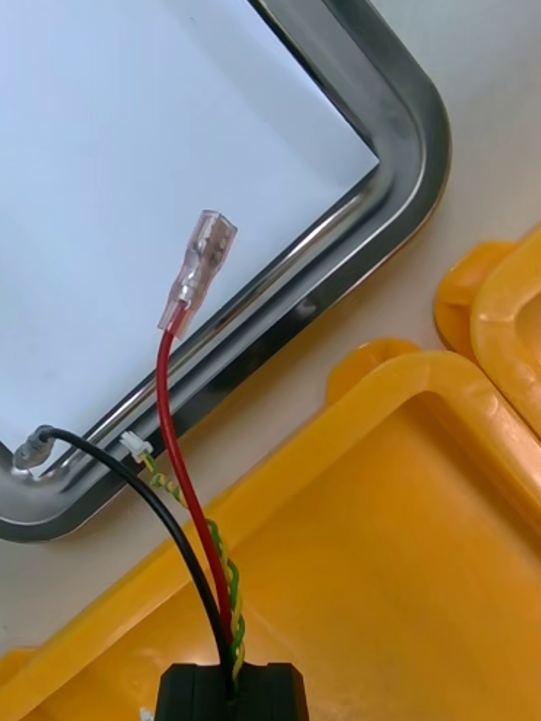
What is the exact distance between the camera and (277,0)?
0.741ft

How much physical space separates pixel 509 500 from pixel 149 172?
222 millimetres

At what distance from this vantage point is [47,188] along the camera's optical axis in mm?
243

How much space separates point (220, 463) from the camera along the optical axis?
0.275 metres

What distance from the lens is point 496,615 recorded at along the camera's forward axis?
0.292 metres

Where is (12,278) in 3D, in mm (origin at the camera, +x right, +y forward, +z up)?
(-114, 250, 36)

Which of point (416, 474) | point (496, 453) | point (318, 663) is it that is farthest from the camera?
point (318, 663)

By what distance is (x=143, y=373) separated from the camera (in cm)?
26.1

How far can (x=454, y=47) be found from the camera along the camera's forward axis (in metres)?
0.242

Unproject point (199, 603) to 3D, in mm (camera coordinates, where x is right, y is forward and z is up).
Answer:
(-37, 286, -125)

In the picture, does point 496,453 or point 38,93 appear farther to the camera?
point 38,93

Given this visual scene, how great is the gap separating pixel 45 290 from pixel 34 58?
92 millimetres

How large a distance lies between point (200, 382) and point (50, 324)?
0.252 ft

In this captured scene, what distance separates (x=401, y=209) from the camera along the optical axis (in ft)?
0.727

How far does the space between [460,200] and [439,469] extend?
0.121 metres

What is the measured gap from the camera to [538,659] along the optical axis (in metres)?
0.298

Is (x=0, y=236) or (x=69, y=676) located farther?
(x=0, y=236)

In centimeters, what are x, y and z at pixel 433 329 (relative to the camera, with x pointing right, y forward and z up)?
(7.3, 26.5, 1.3)

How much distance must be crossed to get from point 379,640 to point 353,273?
19.3 cm

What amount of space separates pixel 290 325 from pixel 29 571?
0.191 meters

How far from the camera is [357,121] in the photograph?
9.43 inches

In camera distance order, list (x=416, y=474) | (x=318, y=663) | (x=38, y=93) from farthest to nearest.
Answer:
(x=318, y=663)
(x=416, y=474)
(x=38, y=93)
